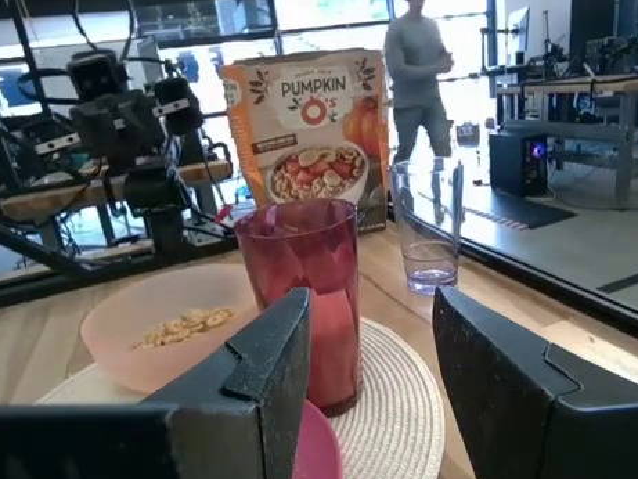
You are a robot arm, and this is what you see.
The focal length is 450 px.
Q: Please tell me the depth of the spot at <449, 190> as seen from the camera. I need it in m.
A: Approximately 0.475 m
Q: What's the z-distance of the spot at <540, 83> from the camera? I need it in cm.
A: Approximately 351.4 cm
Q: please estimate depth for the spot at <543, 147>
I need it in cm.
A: Approximately 358.7 cm
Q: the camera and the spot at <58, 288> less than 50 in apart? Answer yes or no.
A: Yes
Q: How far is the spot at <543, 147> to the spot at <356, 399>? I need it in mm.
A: Approximately 3801 mm
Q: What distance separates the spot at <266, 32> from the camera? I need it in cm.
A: Approximately 448.5 cm
